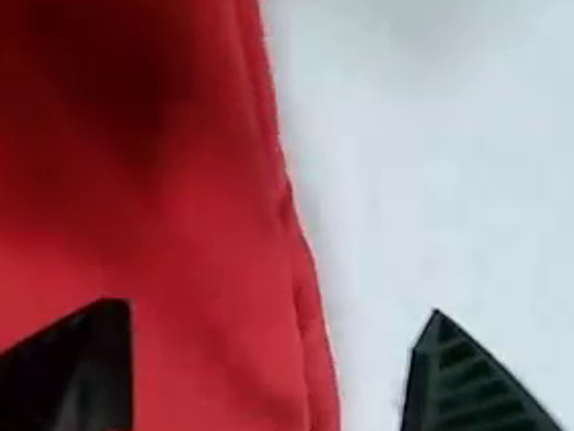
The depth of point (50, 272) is six inches.
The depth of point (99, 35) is six inches.
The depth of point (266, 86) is six inches.
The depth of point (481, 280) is seven inches.
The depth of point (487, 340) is seven inches.
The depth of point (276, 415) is seven inches.
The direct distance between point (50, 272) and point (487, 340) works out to three inches.
